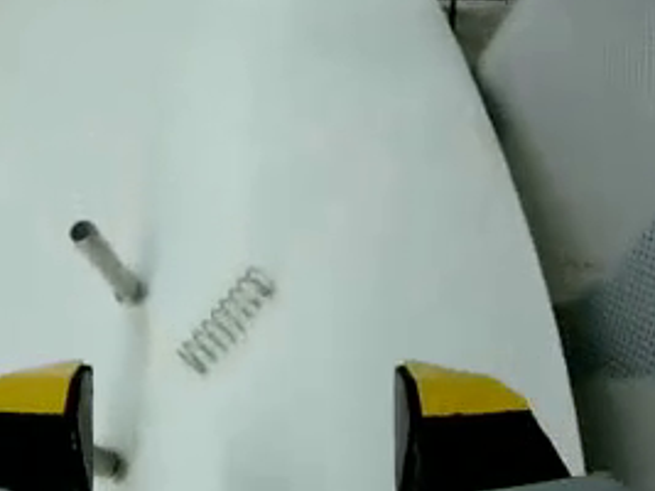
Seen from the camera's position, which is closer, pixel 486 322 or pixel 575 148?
pixel 486 322

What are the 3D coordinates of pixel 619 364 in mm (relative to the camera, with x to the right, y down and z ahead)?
(145, 64, 224)

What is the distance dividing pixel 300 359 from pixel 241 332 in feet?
0.096

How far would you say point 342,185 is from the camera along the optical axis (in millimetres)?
268

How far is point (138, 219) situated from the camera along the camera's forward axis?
260 mm

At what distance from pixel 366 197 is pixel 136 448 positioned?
16.2 cm

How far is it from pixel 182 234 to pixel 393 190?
11.0 centimetres

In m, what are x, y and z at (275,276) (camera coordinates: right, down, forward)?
(-0.024, 0.014, 0.243)

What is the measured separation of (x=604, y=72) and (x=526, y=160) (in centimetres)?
7.2

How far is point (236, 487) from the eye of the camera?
19.5 cm

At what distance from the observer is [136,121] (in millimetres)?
296

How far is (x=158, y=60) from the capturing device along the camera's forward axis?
12.78 inches

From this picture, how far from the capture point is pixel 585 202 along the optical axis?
0.250m

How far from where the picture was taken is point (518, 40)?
10.79 inches

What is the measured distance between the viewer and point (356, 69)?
0.311 metres

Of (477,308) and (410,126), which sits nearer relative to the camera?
(477,308)

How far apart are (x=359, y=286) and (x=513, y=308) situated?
7.3 centimetres

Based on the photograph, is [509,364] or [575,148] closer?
[509,364]

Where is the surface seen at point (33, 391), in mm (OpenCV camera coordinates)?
(-56, 31, 88)

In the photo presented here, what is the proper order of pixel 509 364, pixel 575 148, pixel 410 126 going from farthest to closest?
pixel 410 126 > pixel 575 148 > pixel 509 364

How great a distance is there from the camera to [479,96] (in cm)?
29.7

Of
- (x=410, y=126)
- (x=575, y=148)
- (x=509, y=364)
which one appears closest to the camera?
(x=509, y=364)

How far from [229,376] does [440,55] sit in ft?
0.764
